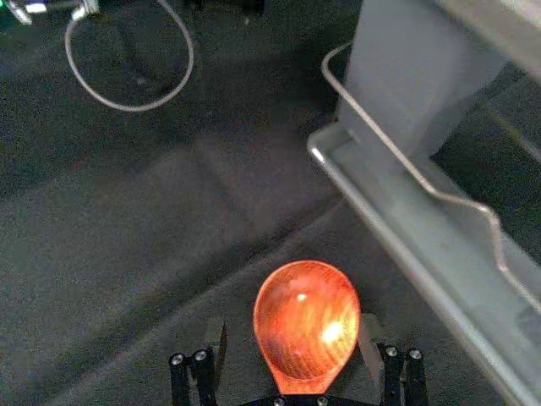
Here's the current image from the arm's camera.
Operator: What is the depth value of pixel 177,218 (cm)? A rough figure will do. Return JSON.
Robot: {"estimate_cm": 25}
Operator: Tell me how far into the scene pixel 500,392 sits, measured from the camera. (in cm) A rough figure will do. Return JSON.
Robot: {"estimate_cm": 20}
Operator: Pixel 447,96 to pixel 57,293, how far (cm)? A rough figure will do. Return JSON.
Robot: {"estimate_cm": 27}
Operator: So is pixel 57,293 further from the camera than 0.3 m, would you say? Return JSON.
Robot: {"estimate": false}
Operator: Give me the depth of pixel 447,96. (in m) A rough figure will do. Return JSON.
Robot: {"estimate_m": 0.15}
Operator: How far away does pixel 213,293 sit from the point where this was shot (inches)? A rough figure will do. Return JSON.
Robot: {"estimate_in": 9}
